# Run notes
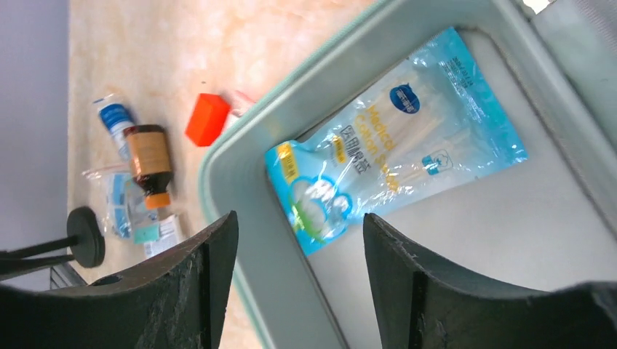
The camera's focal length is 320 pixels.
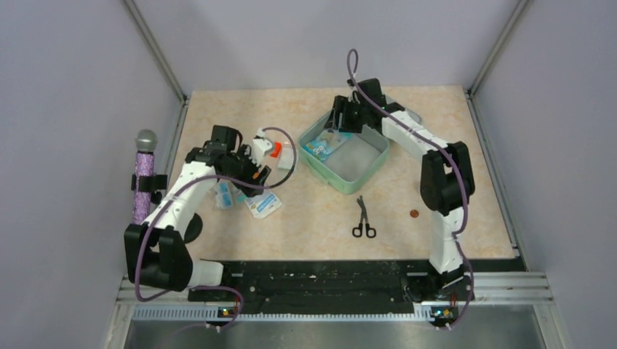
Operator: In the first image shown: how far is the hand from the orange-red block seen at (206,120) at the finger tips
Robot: It's 208 mm.
